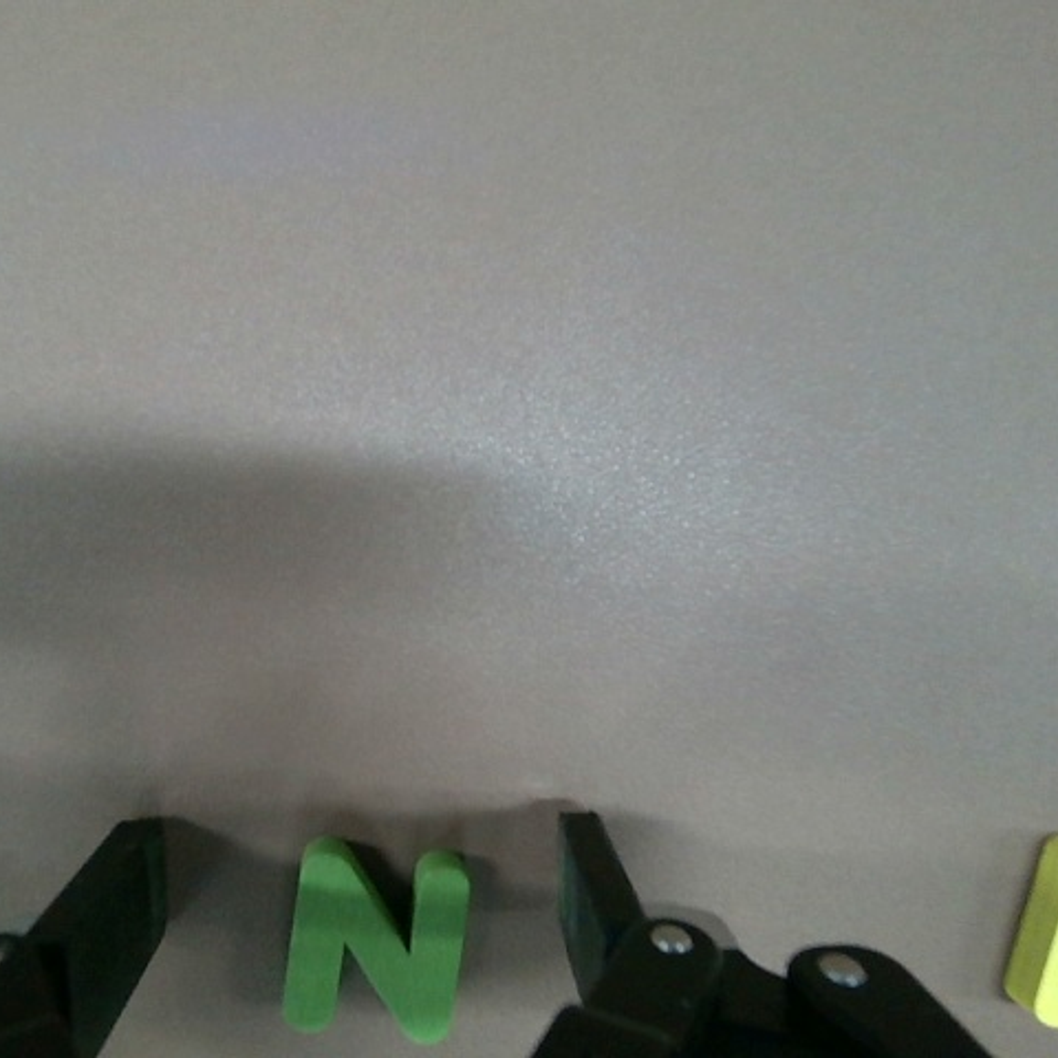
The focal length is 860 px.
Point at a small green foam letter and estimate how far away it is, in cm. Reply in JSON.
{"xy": [340, 913], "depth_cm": 14.4}
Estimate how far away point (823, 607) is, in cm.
15.5
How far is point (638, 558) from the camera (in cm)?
15.2
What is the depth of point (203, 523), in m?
0.147
